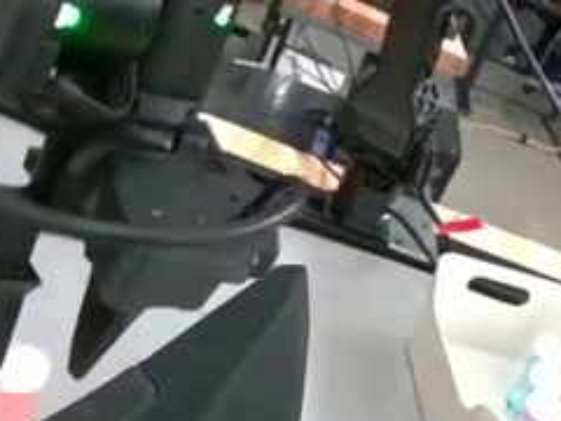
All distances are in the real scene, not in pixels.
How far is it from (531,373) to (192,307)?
0.303m

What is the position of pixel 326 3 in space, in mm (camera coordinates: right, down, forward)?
(102, -450, 1635)

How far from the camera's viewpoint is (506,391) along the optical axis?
0.591 m

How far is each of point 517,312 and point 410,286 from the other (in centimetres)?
11.0

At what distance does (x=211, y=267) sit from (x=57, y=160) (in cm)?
7.6

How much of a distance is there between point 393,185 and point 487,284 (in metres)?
0.140

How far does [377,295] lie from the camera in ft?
2.152

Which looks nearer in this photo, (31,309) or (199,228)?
(199,228)

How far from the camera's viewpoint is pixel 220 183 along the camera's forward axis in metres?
0.335

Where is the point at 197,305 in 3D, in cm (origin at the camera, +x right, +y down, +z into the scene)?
(-3.2, 3.8, 32.0)

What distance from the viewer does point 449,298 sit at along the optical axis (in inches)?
23.73

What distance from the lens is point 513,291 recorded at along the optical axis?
61.2 centimetres

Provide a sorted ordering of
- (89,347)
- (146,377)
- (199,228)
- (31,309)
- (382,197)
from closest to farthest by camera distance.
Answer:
(146,377), (199,228), (89,347), (31,309), (382,197)

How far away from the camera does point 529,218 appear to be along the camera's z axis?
307.8 centimetres

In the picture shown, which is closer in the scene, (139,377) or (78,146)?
(139,377)

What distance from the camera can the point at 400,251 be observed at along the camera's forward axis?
71.4 cm

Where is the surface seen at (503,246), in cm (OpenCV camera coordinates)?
(24.1, 3.9, 79.3)

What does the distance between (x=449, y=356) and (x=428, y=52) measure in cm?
24.3

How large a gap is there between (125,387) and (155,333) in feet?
1.519

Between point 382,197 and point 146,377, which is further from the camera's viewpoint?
point 382,197

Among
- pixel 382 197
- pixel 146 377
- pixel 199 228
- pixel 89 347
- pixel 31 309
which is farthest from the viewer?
pixel 382 197

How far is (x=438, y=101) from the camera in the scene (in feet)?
2.121

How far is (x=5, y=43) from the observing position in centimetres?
24.5
